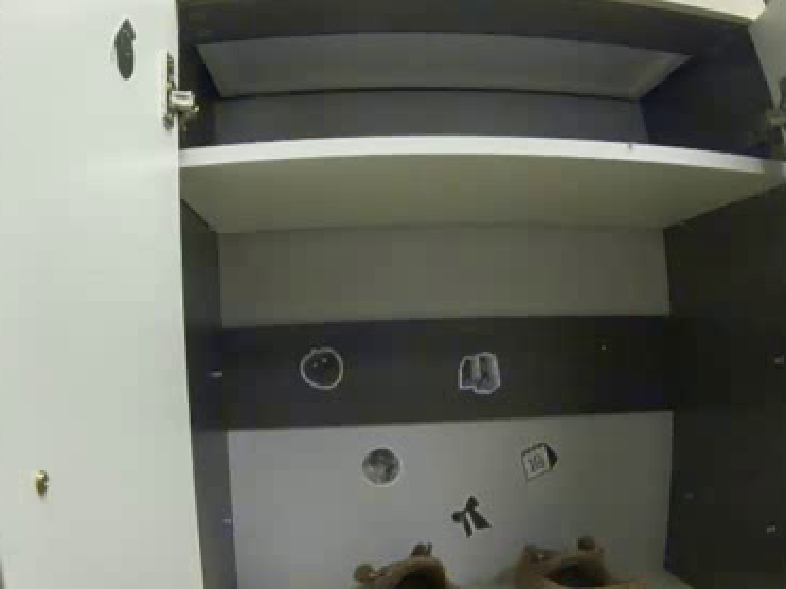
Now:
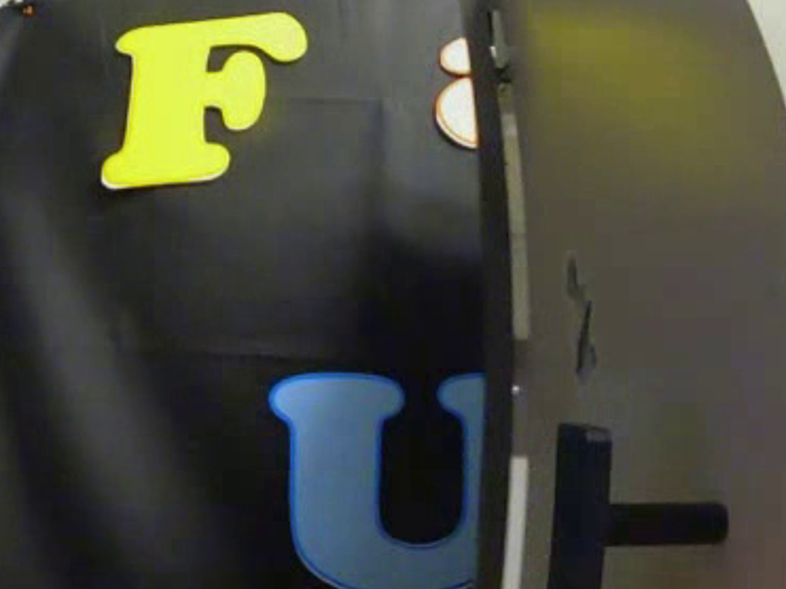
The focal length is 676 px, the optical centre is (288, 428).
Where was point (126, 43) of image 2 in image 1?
out of view
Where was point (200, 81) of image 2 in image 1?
out of view
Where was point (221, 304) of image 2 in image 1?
hidden
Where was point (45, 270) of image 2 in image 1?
out of view
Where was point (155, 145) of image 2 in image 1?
out of view
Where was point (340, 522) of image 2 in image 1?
hidden
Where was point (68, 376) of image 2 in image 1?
out of view
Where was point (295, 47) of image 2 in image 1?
hidden
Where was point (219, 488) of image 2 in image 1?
hidden
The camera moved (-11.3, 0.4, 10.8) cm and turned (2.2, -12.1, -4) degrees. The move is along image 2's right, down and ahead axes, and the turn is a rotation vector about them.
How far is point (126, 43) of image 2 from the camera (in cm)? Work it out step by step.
Match in image 1: out of view, so can't triangulate
Depth ≈ 85.0 cm
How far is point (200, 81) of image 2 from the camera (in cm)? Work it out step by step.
Match in image 1: out of view, so can't triangulate
Depth ≈ 84.6 cm
